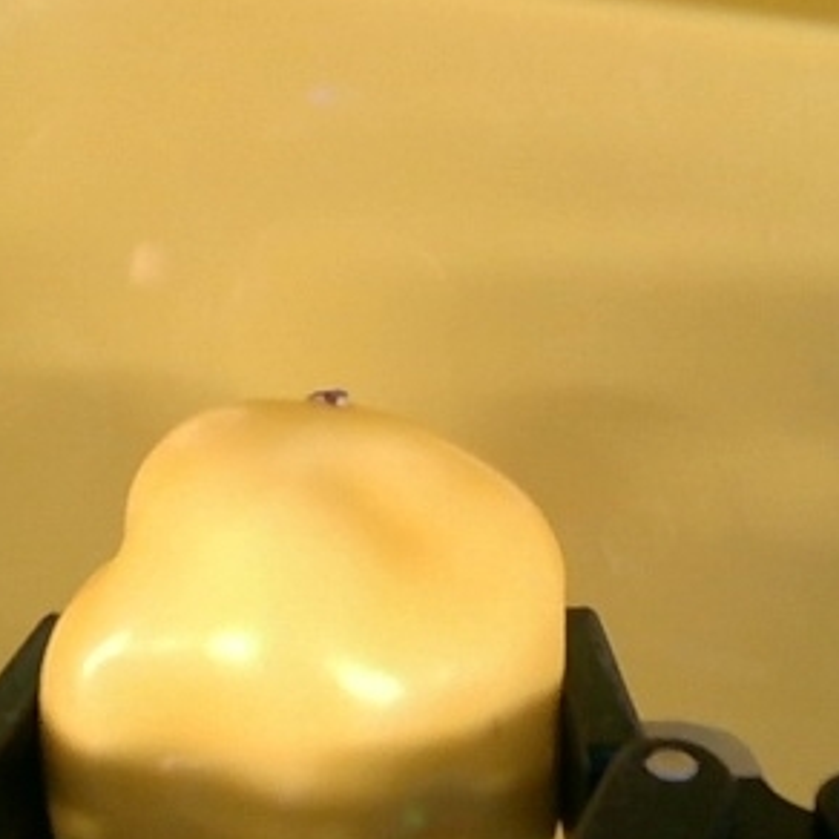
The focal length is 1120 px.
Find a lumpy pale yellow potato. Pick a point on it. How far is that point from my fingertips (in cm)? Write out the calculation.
Where the fingertips would meet: pixel (321, 709), depth ≈ 16.4 cm
Lumpy pale yellow potato: pixel (306, 665), depth ≈ 11.8 cm
Ahead = object depth − fingertip depth = 11.8 − 16.4 = -4.6 cm
Right of the fingertips ≈ 0.1 cm
Down from the fingertips ≈ -2.2 cm
Total distance = √(ahead² + right² + down²) = √((-4.6)² + 0.1² + (-2.2)²) = 5.1 cm
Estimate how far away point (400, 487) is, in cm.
13.5
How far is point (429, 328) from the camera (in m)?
0.227
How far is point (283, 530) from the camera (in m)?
0.126
